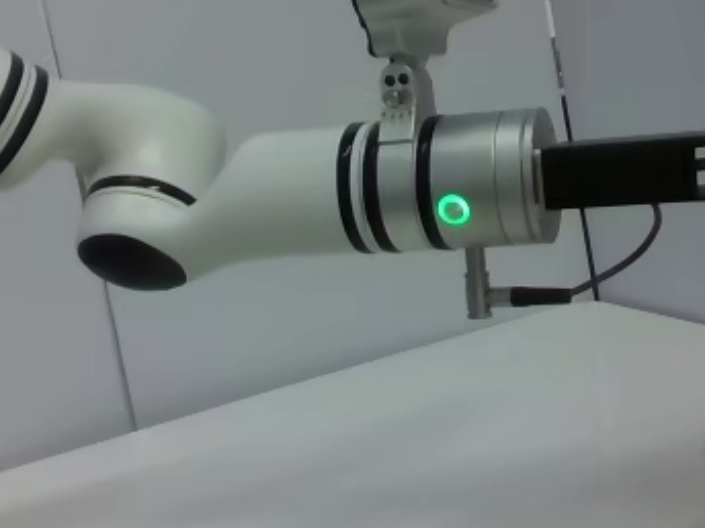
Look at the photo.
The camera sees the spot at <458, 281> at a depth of 1022 millimetres.
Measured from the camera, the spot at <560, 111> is 1023 millimetres away.
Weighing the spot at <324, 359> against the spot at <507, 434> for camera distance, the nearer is the spot at <507, 434>.
